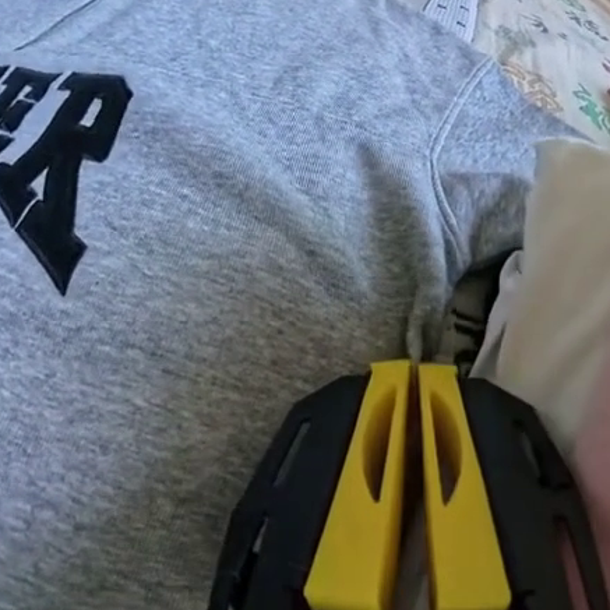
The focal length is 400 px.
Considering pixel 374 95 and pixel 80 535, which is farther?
pixel 374 95

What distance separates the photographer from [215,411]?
164 millimetres

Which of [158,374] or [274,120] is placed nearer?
[158,374]

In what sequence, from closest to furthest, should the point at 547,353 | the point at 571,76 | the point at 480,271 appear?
the point at 547,353
the point at 480,271
the point at 571,76

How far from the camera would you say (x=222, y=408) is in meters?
0.164

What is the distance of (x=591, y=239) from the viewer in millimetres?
111

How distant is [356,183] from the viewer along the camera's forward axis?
9.27 inches

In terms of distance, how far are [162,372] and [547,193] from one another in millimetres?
172

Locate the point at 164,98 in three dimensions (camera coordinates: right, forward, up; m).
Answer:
(-0.097, 0.245, 0.134)

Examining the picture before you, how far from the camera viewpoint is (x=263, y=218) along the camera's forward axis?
21.1cm

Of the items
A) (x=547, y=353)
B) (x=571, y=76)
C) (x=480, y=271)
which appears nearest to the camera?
(x=547, y=353)

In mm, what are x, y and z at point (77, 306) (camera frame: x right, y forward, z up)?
(-105, 174, 3)

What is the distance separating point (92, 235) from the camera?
192 millimetres

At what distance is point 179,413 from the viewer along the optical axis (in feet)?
0.527

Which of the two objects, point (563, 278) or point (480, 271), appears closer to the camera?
point (563, 278)

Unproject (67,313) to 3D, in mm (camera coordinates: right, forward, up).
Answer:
(-109, 172, 0)

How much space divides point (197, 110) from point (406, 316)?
7.22 inches

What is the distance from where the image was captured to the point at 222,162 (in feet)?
0.739

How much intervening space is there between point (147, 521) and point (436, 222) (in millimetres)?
214

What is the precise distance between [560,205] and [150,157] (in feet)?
0.686

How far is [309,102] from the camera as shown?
0.871 ft

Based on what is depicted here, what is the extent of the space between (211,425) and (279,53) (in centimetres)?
27.9

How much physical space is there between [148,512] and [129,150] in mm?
189
